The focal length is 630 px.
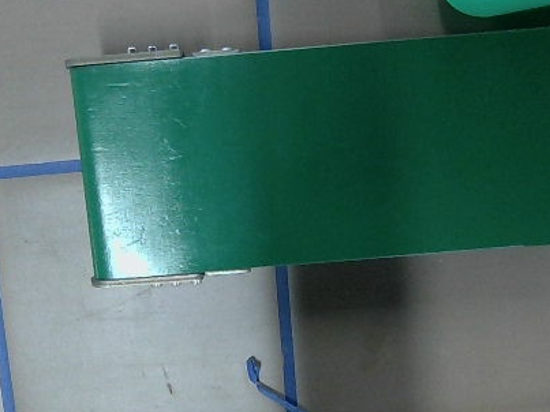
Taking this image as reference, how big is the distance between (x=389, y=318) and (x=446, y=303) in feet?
0.161

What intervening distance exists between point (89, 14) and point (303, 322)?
30.3 cm

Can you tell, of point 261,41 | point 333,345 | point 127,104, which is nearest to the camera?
point 127,104

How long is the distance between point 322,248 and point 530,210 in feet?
0.481

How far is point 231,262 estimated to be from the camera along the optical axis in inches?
17.53

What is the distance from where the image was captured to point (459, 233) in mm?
450

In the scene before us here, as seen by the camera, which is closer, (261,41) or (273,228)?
(273,228)

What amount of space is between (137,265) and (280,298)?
0.136 m

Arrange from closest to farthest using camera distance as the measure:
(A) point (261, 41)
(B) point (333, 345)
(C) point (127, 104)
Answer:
(C) point (127, 104), (A) point (261, 41), (B) point (333, 345)

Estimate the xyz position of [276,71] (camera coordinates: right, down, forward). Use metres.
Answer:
(0.001, -0.091, 0.430)

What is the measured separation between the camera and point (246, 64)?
1.405 feet

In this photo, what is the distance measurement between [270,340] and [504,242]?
0.201 metres

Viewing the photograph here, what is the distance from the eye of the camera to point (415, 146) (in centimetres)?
44.1

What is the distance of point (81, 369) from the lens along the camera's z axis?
525 millimetres

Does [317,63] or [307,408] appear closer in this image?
[317,63]

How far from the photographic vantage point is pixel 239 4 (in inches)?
19.44

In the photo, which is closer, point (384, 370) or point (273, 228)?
point (273, 228)

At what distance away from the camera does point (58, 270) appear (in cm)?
51.4

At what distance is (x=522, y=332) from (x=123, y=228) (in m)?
0.341

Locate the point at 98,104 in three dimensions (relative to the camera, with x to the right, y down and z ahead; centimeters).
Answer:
(-12.0, -7.0, 42.7)

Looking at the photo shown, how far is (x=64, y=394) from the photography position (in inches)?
20.76

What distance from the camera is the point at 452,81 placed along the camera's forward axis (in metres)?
0.437

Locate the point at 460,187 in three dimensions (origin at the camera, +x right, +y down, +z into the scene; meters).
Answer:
(0.128, -0.013, 0.446)
